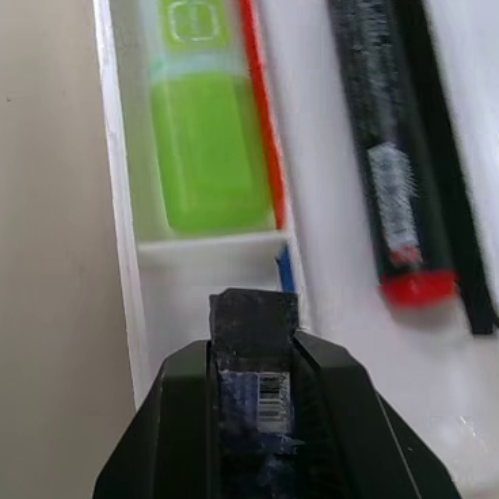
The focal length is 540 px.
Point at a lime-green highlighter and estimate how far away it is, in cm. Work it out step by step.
Location: (205, 111)
Opposite edges: (152, 112), (254, 97)
Size in the image = √((254 − 152)² + (112 − 97)²) = 103 px
True size ≈ 2.5 cm
Depth = focal length × true size / size in the image = 540 × 2.5 / 103 = 13.1 cm
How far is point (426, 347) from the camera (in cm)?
12.9
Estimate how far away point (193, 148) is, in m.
0.12
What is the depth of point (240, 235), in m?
0.12
